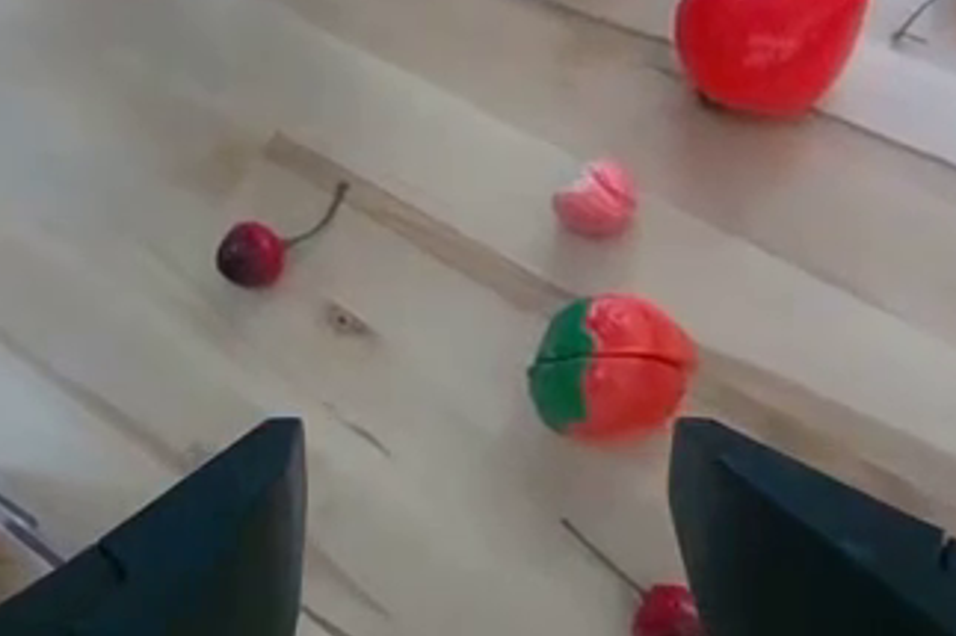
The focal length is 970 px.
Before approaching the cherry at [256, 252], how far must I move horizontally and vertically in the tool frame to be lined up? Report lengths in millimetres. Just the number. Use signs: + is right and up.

(-66, -46)

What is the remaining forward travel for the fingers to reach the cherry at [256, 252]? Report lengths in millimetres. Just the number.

215

